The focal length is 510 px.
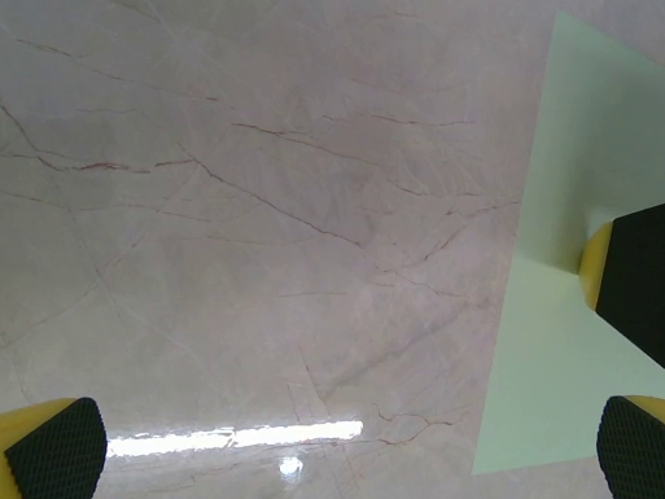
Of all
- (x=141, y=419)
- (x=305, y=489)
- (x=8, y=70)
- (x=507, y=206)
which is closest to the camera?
(x=8, y=70)

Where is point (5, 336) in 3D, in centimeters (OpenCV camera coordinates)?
(-7.8, 2.1, 12.3)

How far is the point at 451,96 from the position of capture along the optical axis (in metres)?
0.176

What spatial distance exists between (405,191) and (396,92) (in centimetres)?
3.3

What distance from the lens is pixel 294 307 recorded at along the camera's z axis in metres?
0.159

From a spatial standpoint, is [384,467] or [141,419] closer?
[141,419]

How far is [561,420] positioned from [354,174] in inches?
6.22

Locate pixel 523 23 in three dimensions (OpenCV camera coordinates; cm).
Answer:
(7.2, -8.6, 18.7)

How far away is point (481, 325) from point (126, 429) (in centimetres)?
13.0

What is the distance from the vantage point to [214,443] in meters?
0.153

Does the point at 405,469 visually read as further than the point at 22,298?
Yes

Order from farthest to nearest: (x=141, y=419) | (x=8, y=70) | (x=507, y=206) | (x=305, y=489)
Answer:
1. (x=507, y=206)
2. (x=305, y=489)
3. (x=141, y=419)
4. (x=8, y=70)

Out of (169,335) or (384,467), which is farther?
(384,467)

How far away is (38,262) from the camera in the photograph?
124 millimetres

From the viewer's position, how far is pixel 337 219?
0.162 meters

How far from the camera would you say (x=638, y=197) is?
0.237 metres

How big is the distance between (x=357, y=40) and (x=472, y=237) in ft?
0.271

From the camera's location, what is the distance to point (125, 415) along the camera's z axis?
0.457 feet

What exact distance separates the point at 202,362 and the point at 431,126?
10.6 centimetres

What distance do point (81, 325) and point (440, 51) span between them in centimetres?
13.9

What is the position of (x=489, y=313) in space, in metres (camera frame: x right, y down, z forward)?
(0.062, 0.025, 0.200)

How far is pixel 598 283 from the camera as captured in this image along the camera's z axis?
8.10 inches

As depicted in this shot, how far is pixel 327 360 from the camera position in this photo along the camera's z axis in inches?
6.59
